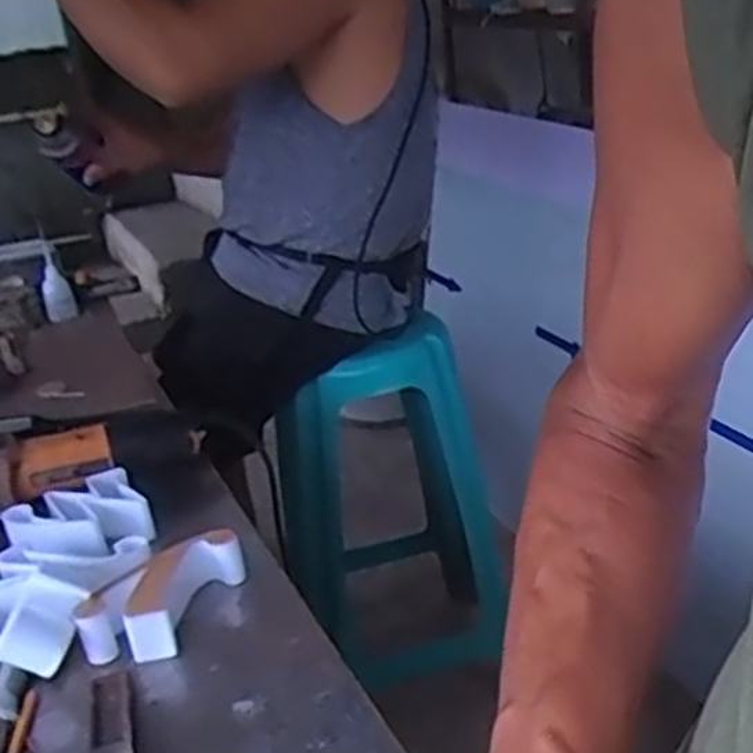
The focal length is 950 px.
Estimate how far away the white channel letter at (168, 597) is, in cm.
75.6
